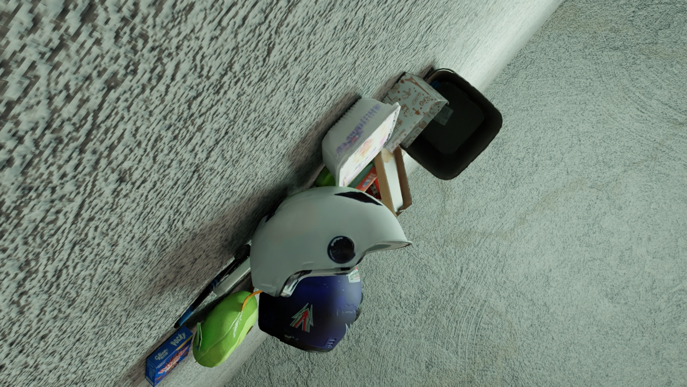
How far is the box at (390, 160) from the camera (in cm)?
95.7
